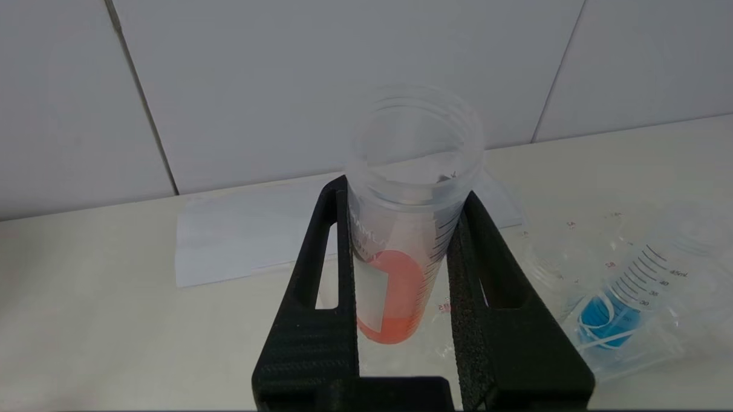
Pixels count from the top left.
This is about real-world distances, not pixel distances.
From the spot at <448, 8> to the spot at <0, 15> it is 32.5 cm.
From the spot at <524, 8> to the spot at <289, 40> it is 21.8 cm.
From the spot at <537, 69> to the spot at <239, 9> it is 29.9 cm.
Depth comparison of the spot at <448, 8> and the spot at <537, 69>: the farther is the spot at <537, 69>.
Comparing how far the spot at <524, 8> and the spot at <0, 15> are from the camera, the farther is the spot at <524, 8>.
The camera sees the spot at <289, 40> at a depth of 31.4 cm.
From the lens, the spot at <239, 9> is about 28.9 cm away.
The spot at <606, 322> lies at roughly 23.0 cm from the camera.
